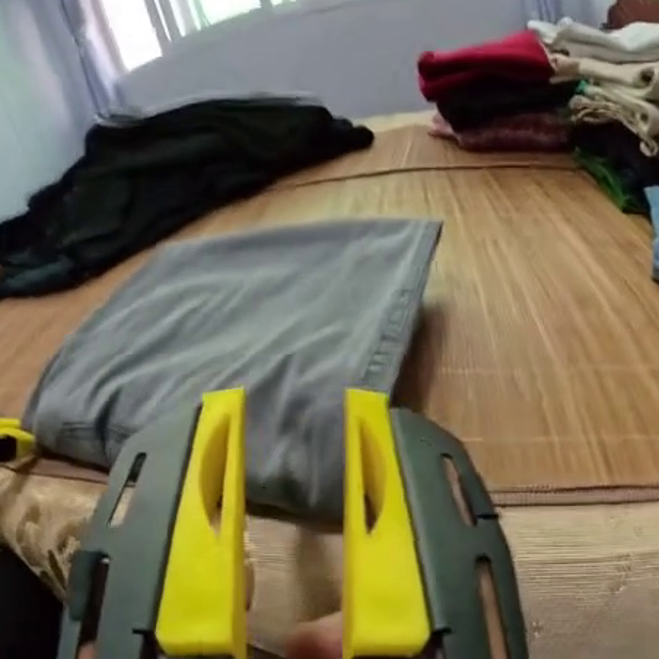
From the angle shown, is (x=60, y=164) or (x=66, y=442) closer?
(x=66, y=442)

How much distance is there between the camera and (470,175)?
70.0cm

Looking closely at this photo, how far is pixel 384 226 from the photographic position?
389mm

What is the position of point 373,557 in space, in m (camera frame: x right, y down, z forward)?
(0.009, 0.042, 0.067)

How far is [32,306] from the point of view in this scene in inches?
26.38

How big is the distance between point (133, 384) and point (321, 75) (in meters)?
2.271

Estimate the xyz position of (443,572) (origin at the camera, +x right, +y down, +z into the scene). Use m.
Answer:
(0.022, 0.044, 0.065)

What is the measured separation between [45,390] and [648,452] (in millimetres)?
479

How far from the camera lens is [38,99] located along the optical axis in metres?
1.792

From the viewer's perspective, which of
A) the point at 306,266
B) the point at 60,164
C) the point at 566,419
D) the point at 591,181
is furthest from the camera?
the point at 60,164

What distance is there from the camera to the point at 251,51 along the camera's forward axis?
2.011 metres

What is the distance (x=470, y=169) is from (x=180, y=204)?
0.571m

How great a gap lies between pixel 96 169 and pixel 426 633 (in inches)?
43.06

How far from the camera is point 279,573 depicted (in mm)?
181

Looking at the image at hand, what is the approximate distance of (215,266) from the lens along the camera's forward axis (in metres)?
0.441

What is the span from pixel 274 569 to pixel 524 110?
96.0 cm

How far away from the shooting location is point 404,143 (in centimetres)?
101.2

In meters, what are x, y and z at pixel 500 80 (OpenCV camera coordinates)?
(0.356, -0.525, 0.742)

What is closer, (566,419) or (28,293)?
(566,419)

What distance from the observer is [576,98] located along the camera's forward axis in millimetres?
627

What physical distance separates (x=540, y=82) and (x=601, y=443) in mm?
817

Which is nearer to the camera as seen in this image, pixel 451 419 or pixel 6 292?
pixel 451 419

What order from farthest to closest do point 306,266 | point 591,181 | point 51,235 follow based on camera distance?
point 51,235 → point 591,181 → point 306,266
